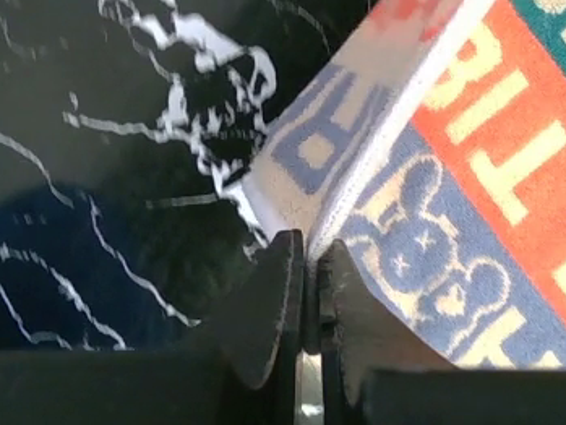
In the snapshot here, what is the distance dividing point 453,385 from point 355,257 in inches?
8.85

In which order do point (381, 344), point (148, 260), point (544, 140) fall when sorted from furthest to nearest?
1. point (148, 260)
2. point (544, 140)
3. point (381, 344)

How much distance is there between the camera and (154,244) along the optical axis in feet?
0.907

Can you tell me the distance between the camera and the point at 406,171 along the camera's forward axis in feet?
0.858

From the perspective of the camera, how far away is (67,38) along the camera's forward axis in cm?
26.7

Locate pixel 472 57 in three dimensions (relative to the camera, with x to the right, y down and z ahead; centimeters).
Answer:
(7.8, -6.4, 25.2)

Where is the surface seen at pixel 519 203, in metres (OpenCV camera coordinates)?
(0.100, -0.004, 0.261)

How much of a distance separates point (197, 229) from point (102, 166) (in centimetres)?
4.8

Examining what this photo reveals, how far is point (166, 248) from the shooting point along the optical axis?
276mm

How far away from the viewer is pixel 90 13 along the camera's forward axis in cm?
26.4

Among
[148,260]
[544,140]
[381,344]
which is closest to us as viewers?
[381,344]

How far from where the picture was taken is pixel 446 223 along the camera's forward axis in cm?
26.4

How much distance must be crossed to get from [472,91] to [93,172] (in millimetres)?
163

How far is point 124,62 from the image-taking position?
26.6cm

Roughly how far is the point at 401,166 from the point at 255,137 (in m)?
0.062

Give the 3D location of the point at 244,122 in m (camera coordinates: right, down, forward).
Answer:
(-0.016, -0.038, 0.266)

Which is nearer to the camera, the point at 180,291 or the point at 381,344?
the point at 381,344

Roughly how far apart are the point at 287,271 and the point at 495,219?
0.166 m

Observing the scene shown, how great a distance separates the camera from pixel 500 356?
0.889 ft

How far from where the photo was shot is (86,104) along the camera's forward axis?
0.270 m

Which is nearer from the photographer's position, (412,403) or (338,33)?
(412,403)

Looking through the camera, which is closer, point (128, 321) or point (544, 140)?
point (544, 140)

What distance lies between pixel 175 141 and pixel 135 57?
39 mm
